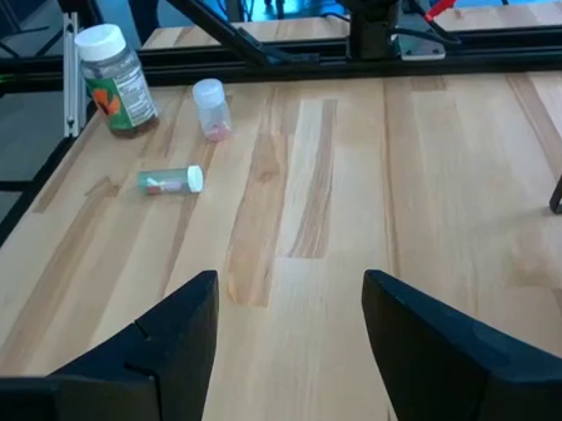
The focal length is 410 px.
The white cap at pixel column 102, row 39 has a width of 4.7 centimeters.
